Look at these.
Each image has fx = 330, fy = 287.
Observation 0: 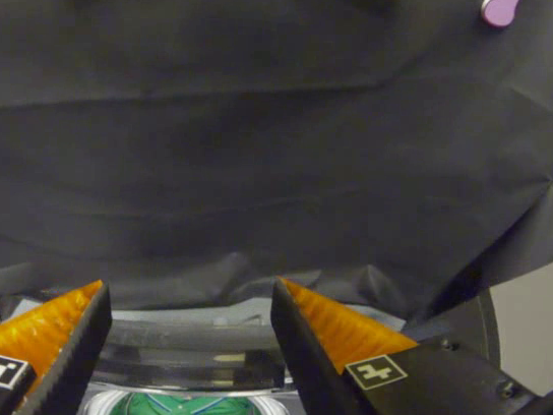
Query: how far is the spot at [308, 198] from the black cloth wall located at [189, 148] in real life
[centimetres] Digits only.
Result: 26.0
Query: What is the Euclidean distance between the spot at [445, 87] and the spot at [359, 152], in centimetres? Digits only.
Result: 18.7
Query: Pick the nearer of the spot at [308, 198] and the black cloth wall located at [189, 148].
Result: black cloth wall located at [189, 148]
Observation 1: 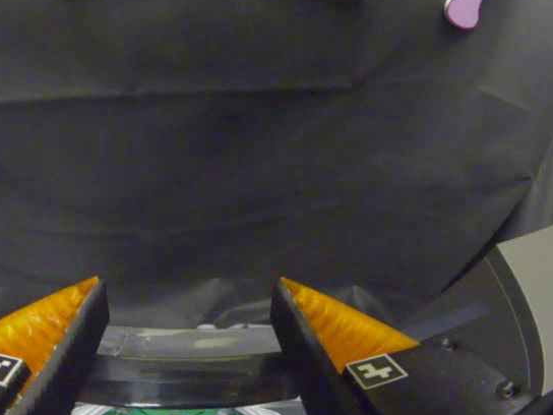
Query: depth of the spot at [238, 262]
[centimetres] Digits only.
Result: 67.9
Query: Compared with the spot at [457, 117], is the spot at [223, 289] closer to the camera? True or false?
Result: False.
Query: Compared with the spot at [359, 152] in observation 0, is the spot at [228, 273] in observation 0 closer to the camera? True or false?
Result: False.
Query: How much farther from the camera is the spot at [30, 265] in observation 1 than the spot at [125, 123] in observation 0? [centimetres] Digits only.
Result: 19.5
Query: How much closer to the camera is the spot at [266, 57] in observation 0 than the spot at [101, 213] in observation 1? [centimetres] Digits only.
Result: 15.2
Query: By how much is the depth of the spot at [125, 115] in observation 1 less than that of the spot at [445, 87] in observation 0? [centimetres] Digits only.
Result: 8.4
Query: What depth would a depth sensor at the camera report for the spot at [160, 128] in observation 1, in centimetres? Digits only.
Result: 36.8
